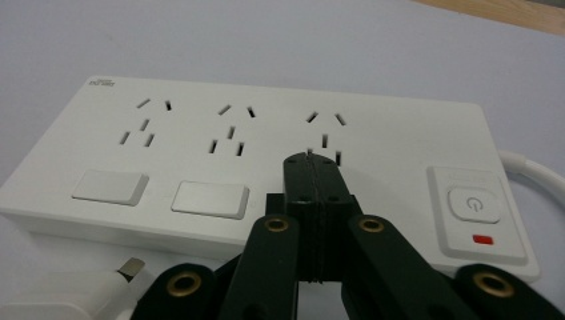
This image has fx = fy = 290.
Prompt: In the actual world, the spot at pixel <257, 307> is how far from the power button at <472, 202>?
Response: ~10.0 centimetres

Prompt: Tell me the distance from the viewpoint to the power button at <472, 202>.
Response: ~11.1 centimetres

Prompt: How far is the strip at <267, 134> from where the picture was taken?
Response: ~13.6 centimetres

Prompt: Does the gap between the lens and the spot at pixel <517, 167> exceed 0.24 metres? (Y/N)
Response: N

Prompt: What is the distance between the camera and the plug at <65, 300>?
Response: ~8.2 centimetres

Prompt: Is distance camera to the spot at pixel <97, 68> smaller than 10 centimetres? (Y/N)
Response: N

